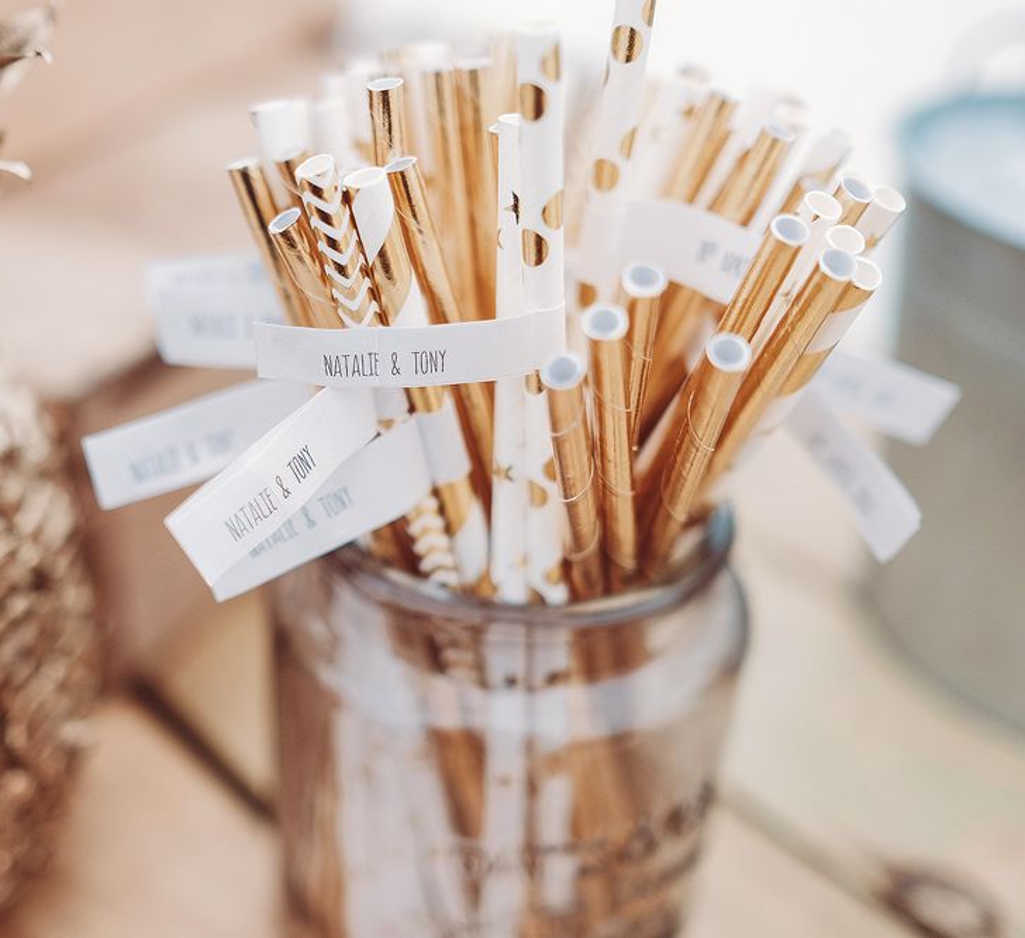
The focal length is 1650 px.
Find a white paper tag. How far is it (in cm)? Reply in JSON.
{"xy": [410, 352], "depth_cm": 23.6}
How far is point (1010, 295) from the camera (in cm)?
32.5
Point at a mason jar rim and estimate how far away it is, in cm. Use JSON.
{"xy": [548, 616], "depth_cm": 26.5}
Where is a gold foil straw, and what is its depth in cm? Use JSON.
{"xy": [421, 400], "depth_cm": 25.4}
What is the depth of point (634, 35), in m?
0.237
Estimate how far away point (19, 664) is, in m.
0.285
